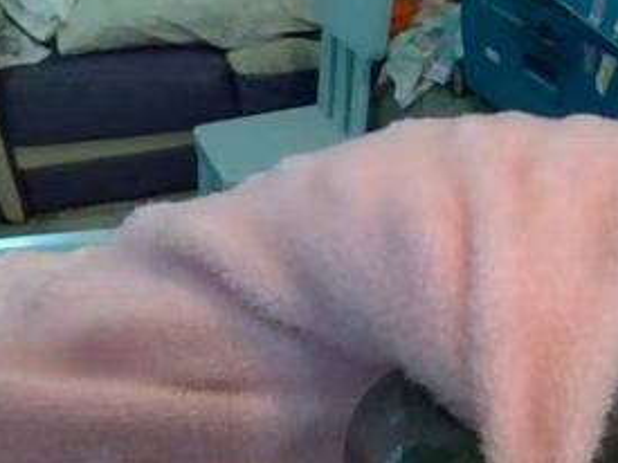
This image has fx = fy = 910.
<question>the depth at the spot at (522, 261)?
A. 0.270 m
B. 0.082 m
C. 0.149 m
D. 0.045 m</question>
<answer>B</answer>
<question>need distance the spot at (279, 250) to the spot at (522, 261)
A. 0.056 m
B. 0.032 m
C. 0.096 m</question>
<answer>B</answer>
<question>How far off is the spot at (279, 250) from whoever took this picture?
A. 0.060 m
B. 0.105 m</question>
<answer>B</answer>
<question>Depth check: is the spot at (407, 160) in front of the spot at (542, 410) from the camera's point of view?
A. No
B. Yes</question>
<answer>A</answer>
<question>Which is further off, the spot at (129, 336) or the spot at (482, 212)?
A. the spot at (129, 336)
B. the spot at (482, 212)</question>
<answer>A</answer>
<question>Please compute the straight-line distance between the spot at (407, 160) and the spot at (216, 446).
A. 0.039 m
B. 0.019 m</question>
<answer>A</answer>
